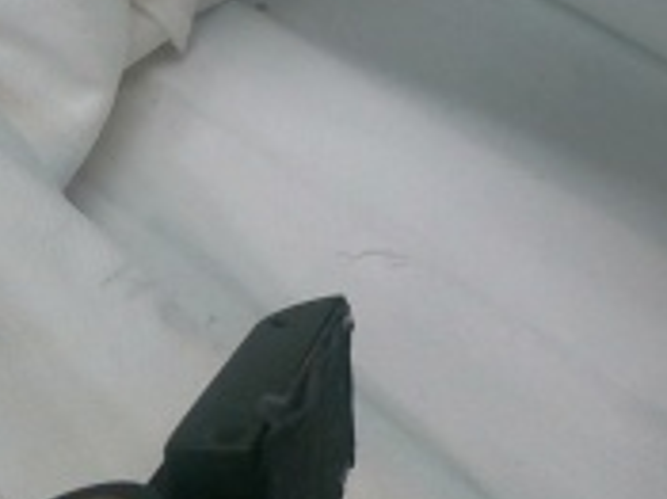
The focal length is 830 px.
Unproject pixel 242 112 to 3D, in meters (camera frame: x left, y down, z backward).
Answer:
(0.023, -0.036, -0.231)

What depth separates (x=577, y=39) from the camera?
212 millimetres

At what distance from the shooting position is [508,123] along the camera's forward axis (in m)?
0.206

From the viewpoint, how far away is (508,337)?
0.572 ft

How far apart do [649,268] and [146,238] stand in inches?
4.80

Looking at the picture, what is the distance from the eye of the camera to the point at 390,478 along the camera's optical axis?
0.544ft

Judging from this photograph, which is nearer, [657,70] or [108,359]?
[108,359]

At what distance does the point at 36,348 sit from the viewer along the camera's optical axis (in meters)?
0.158

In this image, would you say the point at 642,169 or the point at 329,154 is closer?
the point at 642,169

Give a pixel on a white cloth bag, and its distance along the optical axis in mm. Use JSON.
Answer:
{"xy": [493, 295], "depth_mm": 181}

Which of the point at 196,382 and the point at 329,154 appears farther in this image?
the point at 329,154

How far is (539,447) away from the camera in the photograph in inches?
6.28

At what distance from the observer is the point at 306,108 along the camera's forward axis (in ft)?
0.743

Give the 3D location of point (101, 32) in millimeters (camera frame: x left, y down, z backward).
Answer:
(55, -52, -221)

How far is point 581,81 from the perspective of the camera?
0.206m

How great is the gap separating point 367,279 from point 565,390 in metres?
0.053

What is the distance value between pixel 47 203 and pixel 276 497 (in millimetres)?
117

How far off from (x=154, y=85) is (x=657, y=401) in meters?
0.161
